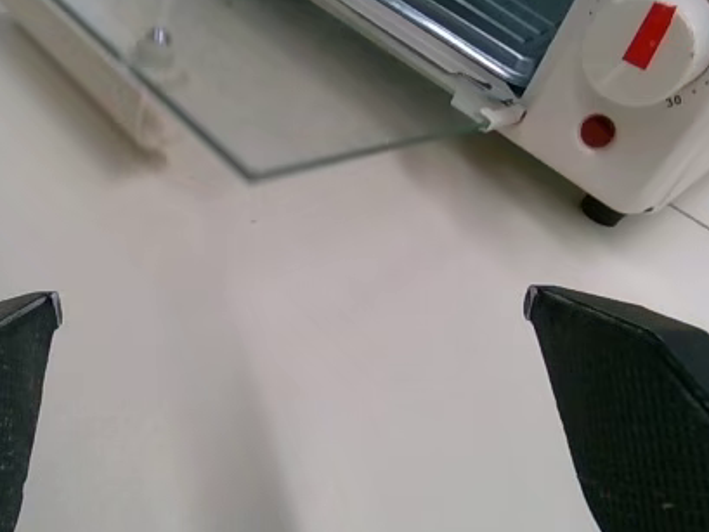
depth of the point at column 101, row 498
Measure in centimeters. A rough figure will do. 14 cm
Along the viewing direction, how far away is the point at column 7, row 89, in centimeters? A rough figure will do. 24 cm
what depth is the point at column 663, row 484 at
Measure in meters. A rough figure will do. 0.08 m
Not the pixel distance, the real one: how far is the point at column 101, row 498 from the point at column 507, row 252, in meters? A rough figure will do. 0.17 m
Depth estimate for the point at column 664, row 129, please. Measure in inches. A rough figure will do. 10 in
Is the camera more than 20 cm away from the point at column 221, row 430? no
